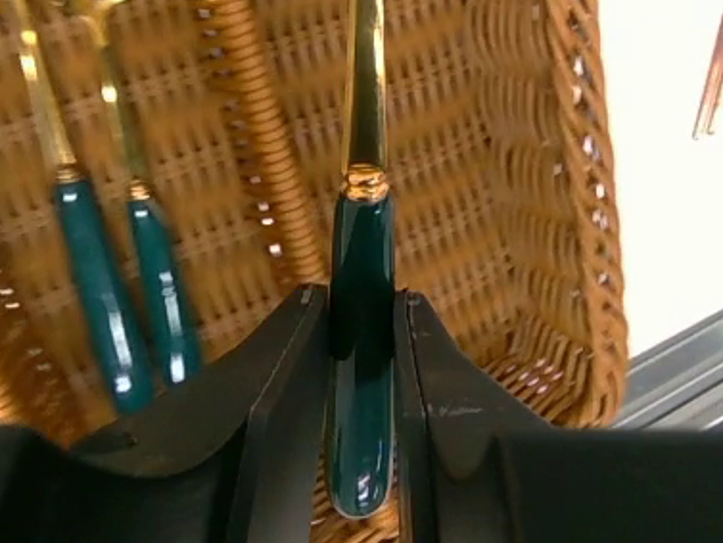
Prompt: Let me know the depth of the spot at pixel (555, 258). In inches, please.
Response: 10.6 inches.

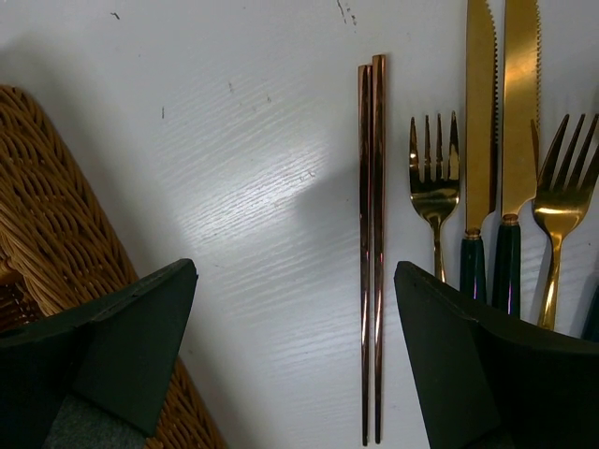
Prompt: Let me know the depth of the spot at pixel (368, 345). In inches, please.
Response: 8.6 inches.

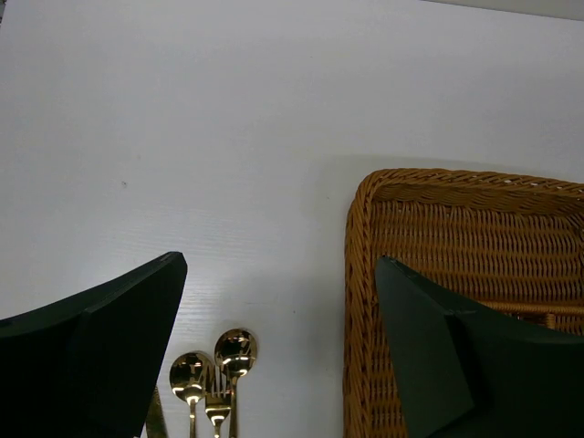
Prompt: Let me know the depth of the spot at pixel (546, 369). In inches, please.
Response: 2.0 inches.

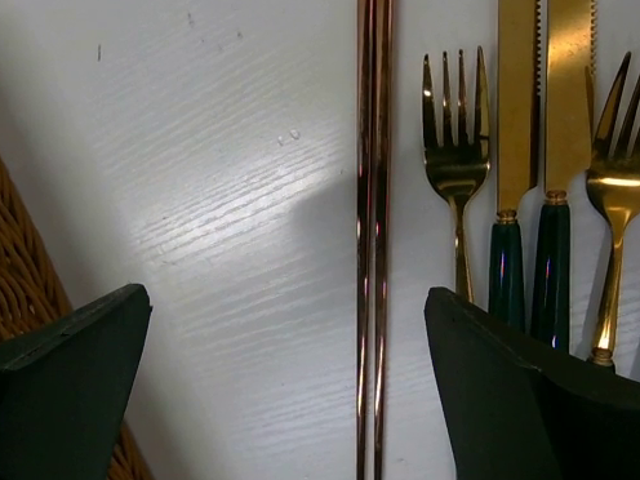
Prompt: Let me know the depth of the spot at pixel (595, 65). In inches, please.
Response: 7.0 inches.

